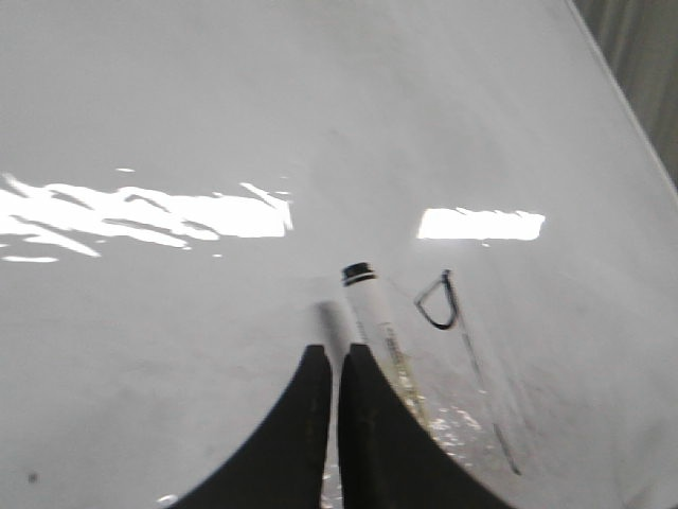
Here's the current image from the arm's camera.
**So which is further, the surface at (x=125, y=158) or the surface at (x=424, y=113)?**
surface at (x=424, y=113)

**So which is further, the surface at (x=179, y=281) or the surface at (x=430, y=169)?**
surface at (x=430, y=169)

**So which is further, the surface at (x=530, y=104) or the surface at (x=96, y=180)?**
surface at (x=530, y=104)

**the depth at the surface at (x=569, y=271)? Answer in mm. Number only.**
399

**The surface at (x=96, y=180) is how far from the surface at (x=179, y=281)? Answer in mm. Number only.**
51

